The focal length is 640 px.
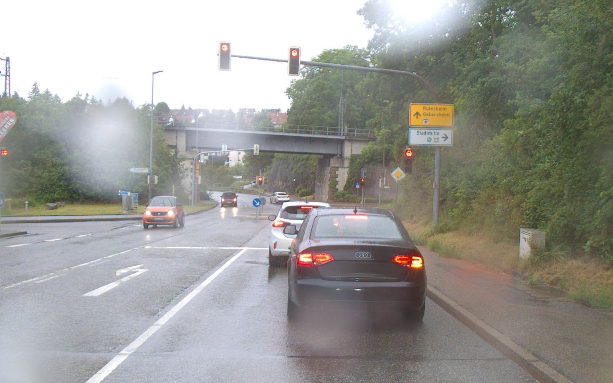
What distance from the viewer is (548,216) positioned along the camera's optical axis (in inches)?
556

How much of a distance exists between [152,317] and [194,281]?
140 inches

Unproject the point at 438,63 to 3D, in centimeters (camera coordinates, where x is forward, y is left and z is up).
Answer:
(3494, -726, 671)

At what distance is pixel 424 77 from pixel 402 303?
33.5 metres

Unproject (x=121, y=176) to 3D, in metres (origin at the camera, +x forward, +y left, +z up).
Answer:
(63.59, 18.29, 1.40)

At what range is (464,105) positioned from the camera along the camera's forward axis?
26236 mm

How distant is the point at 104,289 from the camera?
35.1 ft

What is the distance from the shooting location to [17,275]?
1243cm

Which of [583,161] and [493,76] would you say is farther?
[493,76]

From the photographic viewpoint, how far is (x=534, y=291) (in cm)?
1053

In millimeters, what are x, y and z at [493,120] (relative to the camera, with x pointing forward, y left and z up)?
(22658, -6678, 2422)

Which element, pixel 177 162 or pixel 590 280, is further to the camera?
pixel 177 162

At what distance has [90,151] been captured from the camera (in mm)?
63222

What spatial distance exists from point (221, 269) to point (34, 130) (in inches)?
2177

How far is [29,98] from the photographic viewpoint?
2681 inches

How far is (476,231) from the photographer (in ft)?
65.2

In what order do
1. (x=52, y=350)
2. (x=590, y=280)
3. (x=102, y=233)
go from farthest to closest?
(x=102, y=233)
(x=590, y=280)
(x=52, y=350)

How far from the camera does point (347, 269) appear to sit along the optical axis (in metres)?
7.42

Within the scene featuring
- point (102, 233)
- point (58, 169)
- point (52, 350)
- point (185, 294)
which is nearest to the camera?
point (52, 350)

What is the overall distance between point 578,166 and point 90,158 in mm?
56729

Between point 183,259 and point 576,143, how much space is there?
9.43 metres

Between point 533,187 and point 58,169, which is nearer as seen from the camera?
point 533,187

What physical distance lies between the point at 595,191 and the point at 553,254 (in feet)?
5.16
